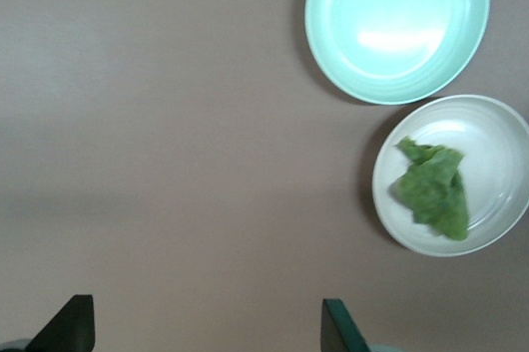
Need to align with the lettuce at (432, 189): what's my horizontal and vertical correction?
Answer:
Right by 9.7 inches; up by 0.5 inches.
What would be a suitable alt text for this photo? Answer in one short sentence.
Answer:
A mint-coloured dish and a white plate holding a green leaf sit on a plain greyish-brown surface.
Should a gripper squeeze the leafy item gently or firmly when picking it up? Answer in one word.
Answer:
Gently
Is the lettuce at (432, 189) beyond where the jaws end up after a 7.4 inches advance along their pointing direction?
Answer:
Yes.
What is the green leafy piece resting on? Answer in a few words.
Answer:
On the white plate
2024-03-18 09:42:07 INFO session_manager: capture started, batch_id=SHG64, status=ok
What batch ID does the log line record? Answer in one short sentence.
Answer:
The batch ID recorded is SHG64.
